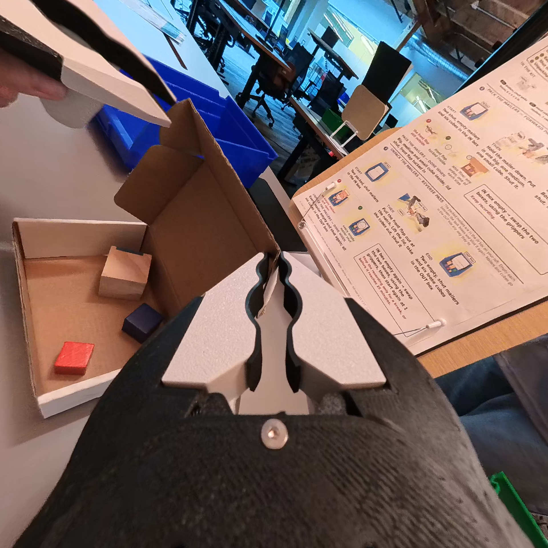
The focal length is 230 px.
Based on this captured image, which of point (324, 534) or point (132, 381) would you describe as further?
point (132, 381)

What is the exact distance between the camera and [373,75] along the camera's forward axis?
1.55m

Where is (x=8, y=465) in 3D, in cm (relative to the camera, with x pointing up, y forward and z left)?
(-12.7, 15.3, 17.7)

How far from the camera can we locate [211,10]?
3075mm

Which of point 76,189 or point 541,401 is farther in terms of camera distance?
point 541,401

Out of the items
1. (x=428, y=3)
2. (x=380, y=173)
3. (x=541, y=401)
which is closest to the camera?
(x=380, y=173)

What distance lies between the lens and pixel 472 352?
272mm

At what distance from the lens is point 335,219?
36.6 cm

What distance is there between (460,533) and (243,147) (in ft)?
1.58

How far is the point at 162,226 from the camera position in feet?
0.79

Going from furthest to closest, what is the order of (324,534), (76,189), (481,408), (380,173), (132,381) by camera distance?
(481,408) → (380,173) → (76,189) → (132,381) → (324,534)

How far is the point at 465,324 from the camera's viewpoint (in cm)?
27.9

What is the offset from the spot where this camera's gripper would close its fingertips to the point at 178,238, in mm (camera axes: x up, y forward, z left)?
(21, 74, 94)

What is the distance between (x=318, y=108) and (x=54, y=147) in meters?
4.75

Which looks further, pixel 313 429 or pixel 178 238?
pixel 178 238

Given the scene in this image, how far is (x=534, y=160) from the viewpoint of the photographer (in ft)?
0.96

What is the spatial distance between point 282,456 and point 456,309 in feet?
1.07

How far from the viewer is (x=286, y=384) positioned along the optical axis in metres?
0.31

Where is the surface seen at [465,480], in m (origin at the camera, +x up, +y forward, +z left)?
(-0.042, 0.046, -0.039)

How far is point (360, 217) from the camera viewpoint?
0.35 metres

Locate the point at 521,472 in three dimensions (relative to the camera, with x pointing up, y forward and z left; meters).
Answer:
(-0.386, 0.447, -0.480)

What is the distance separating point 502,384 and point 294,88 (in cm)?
532.7

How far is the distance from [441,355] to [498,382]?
1.659ft

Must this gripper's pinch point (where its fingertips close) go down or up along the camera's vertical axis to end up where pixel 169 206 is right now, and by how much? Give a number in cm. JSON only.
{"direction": "up", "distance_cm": 5.5}

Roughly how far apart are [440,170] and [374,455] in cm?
39.7

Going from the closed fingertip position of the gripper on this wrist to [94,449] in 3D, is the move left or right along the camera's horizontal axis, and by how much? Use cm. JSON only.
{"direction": "left", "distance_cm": 3.9}

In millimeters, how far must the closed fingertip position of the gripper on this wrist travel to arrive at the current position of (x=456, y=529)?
131
